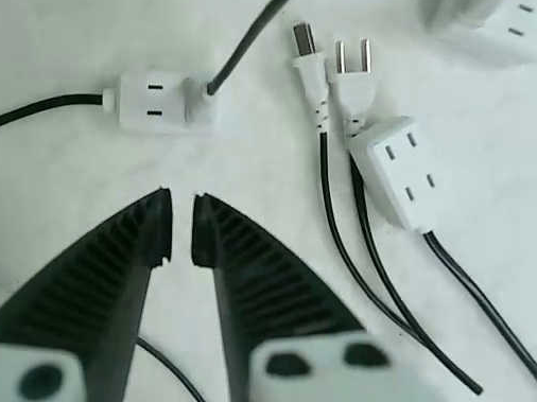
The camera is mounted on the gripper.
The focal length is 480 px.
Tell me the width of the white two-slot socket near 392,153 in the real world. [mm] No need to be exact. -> 32 millimeters
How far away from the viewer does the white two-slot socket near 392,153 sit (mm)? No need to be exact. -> 212 millimeters
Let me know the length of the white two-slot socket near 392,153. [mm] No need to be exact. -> 54 millimeters
